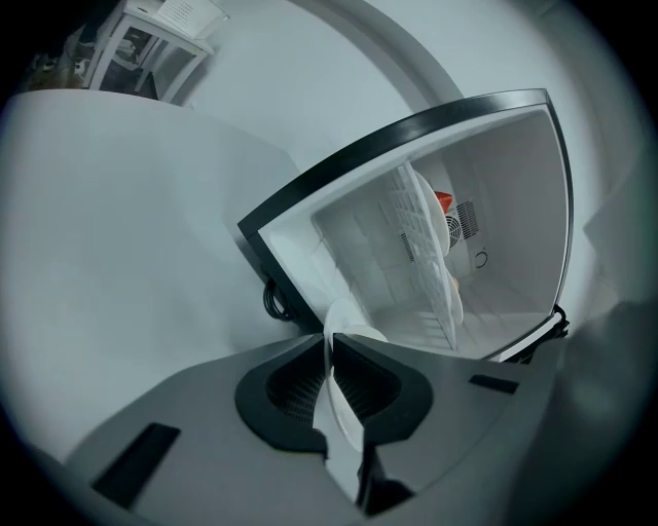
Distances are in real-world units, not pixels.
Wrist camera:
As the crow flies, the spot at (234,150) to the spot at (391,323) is 22.7 in.
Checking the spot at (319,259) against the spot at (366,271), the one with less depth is the spot at (319,259).
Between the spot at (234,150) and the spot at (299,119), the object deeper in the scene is the spot at (299,119).
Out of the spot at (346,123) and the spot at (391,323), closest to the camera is the spot at (391,323).
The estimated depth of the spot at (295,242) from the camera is 8.1 in.
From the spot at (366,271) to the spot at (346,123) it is 24.2 in.
